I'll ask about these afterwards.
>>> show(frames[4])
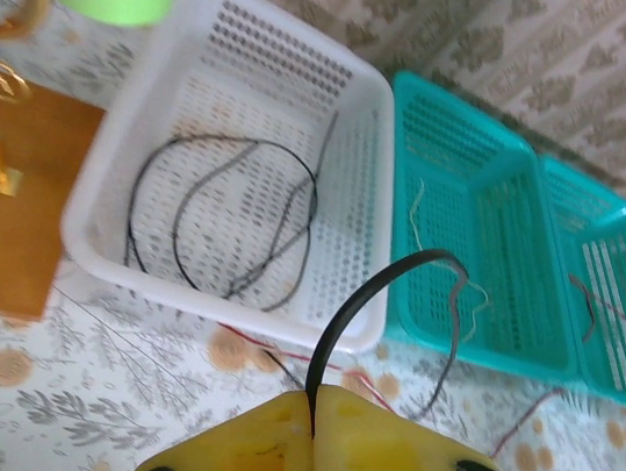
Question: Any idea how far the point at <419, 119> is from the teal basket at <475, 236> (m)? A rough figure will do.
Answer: 0.19 metres

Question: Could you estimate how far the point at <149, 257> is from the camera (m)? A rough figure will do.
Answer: 0.42 metres

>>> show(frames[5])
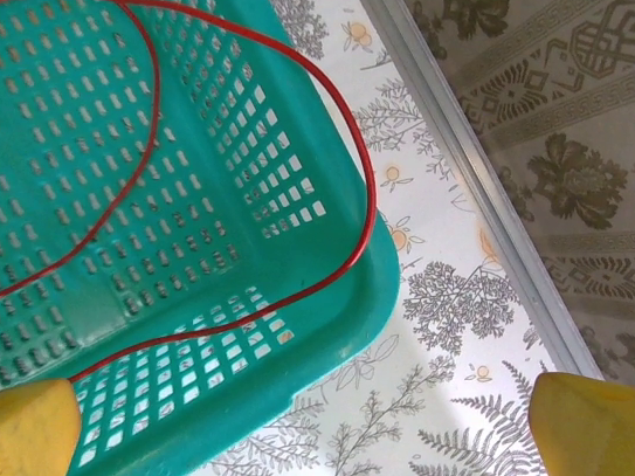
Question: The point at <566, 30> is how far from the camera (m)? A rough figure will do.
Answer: 0.25 metres

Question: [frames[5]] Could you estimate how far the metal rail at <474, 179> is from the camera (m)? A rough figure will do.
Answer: 0.36 metres

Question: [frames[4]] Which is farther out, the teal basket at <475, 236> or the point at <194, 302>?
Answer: The teal basket at <475, 236>

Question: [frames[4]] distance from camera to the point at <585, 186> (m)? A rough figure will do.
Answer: 0.72 metres

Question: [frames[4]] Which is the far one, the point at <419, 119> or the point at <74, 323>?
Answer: The point at <419, 119>

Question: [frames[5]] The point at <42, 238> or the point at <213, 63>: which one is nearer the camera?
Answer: The point at <213, 63>

